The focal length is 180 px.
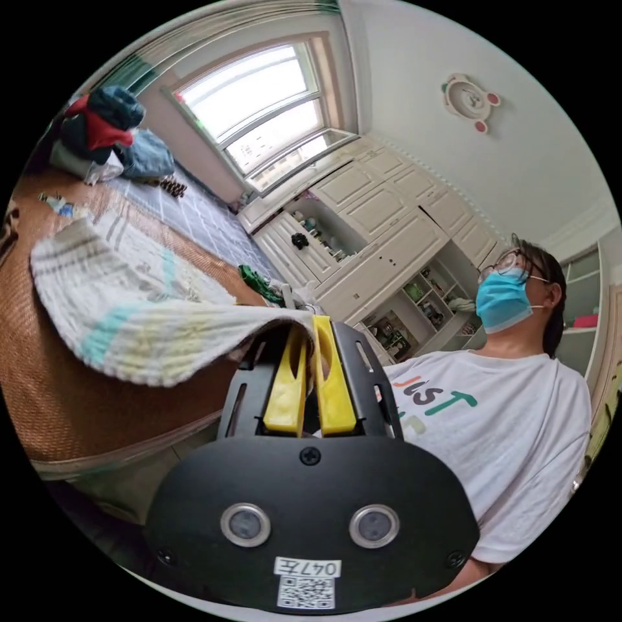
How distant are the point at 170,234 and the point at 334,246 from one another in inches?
108.95

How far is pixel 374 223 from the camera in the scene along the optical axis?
2498 millimetres

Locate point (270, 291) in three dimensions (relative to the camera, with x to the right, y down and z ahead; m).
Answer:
(-0.435, -0.248, 1.804)

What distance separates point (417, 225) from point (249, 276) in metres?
2.597

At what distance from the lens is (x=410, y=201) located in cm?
243.3

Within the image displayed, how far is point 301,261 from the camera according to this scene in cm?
265.0

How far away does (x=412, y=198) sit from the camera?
243.0 cm

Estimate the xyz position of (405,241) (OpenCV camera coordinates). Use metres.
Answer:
(1.380, -1.101, 2.394)

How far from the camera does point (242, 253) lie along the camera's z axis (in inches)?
79.51

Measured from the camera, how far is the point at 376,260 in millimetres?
2444

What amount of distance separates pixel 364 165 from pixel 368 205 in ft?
3.327

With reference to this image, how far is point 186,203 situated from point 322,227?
2523 mm

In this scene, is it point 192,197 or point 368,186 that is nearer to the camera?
point 192,197

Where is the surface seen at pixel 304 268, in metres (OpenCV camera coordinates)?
(-0.137, -0.694, 2.628)

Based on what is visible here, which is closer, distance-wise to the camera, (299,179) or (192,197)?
(192,197)

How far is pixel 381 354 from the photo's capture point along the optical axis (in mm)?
2217

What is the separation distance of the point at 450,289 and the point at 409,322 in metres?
1.018

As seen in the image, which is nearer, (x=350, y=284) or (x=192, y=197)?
(x=192, y=197)

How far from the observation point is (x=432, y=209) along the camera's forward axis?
2355 mm

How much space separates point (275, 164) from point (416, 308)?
3.933 metres

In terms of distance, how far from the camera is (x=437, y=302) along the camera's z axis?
295.8 centimetres
